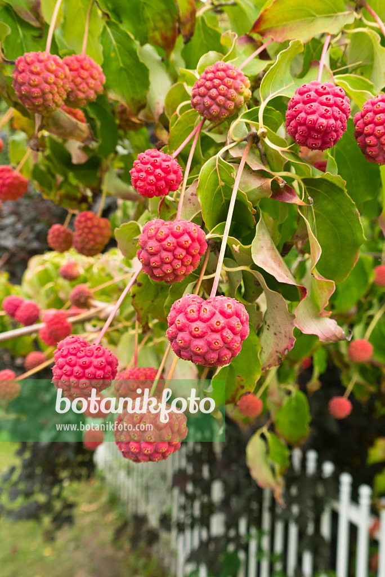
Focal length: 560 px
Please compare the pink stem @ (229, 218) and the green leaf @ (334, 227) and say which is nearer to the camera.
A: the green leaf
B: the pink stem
B
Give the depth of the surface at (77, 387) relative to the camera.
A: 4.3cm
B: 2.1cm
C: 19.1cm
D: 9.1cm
C
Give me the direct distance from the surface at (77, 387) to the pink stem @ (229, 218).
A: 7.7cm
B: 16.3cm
A
